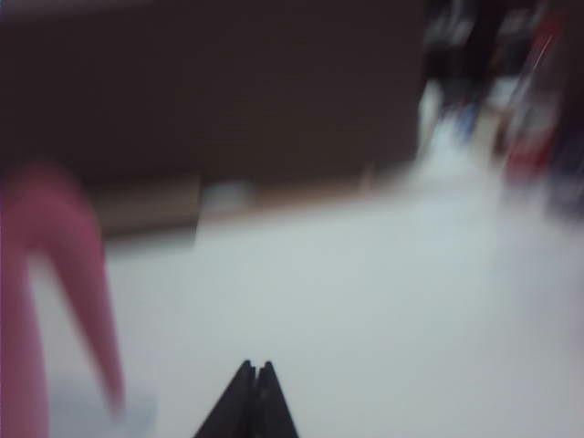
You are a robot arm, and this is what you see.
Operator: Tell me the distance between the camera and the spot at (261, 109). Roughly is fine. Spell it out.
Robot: Twenty-nine inches.
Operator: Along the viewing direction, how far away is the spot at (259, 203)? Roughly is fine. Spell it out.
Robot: Thirty-three inches.
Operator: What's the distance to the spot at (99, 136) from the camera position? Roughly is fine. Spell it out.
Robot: Twenty-nine inches.
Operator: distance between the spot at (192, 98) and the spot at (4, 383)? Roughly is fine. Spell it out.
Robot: Twenty-one inches.
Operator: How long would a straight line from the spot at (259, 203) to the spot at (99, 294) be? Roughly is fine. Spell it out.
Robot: Twenty-one inches.
